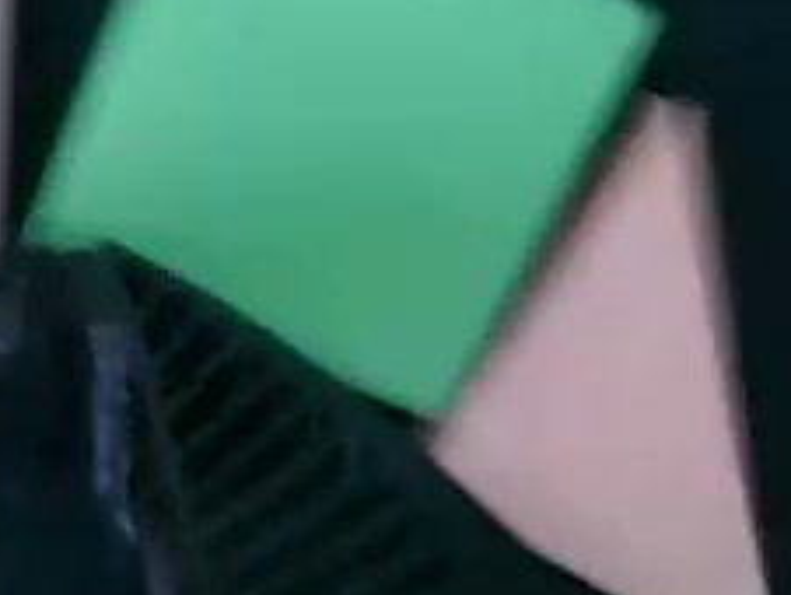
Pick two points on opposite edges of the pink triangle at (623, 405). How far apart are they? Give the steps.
Physical size ~ 2.3 cm
Edge pixels: (436, 433), (734, 389)
Size in pixels = sqrt((734 - 436)**2 + (433 - 389)**2) = 301 px
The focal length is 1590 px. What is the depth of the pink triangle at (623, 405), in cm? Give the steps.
Distance = focal length * physical size / size in pixels = 1590 * 2.3 / 301 = 12.1 cm
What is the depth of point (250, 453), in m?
0.102
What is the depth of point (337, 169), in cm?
11.9
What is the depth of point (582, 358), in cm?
12.5
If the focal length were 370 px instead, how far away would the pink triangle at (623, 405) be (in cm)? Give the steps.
Distance = focal length * physical size / size in pixels = 370 * 2.3 / 301 = 2.8 cm
